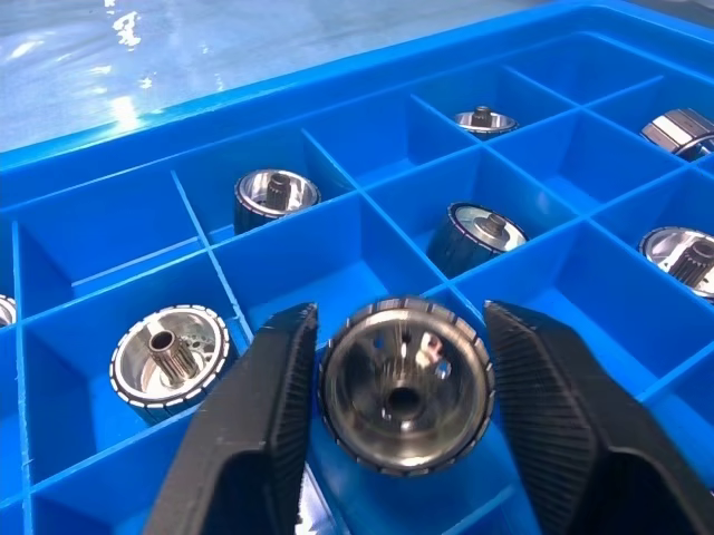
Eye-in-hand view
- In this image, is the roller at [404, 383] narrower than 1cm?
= no
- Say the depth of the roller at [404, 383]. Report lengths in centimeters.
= 9.5
